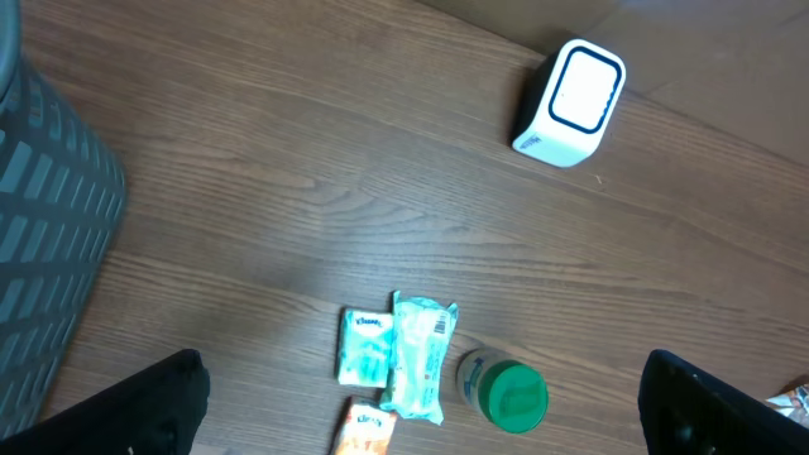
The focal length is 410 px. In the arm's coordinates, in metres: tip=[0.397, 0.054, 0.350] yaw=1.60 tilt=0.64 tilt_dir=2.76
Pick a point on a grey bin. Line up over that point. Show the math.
Grey bin: at (63, 183)
Going straight down, the gripper lands at: (308, 298)
Gap right in the picture ~ -0.168 m
Gap up in the picture ~ 0.081 m
Picture right, in the arm's axes = (cos(yaw), sin(yaw)) = (cos(1.60), sin(1.60)) = (-0.029, 1.000)
Picture up, in the arm's axes = (-sin(yaw), cos(yaw)) = (-1.000, -0.029)
Move = gap right * picture right + gap up * picture up = -0.168 * (-0.029, 1.000) + 0.081 * (-1.000, -0.029) = (-0.076, -0.170) m
Goal = tip + move = (0.397, 0.054) + (-0.076, -0.170) = (0.321, -0.116) m
Length of the move = sqrt((-0.076)**2 + (-0.170)**2) = 0.186 m
Lined up before the move (within 0.02 m)? 0.186 >= 0.02, so no
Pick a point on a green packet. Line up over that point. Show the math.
Green packet: at (425, 321)
Going straight down, the gripper lands at: (308, 298)
Gap right in the picture ~ 0.121 m
Gap up in the picture ~ -0.024 m
Picture right, in the arm's axes = (cos(yaw), sin(yaw)) = (cos(1.60), sin(1.60)) = (-0.029, 1.000)
Picture up, in the arm's axes = (-sin(yaw), cos(yaw)) = (-1.000, -0.029)
Move = gap right * picture right + gap up * picture up = 0.121 * (-0.029, 1.000) + (-0.024) * (-1.000, -0.029) = (0.020, 0.122) m
Goal = tip + move = (0.397, 0.054) + (0.020, 0.122) = (0.417, 0.176) m
Length of the move = sqrt(0.020**2 + 0.122**2) = 0.124 m
Lined up before the move (within 0.02 m)? 0.124 >= 0.02, so no
